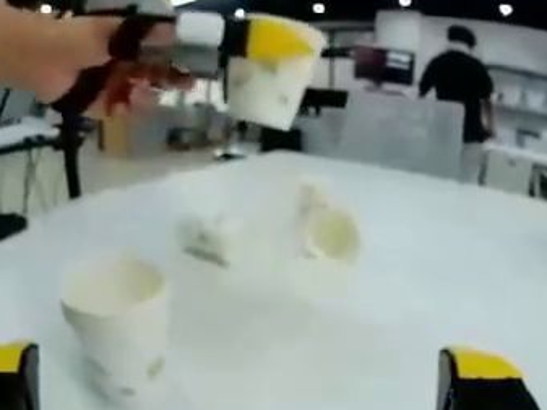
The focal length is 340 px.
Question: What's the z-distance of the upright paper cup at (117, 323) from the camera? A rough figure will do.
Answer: ~169 mm.

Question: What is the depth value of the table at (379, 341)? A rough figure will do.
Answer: ~298 mm.

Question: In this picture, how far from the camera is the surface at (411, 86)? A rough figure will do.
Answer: ~2967 mm.

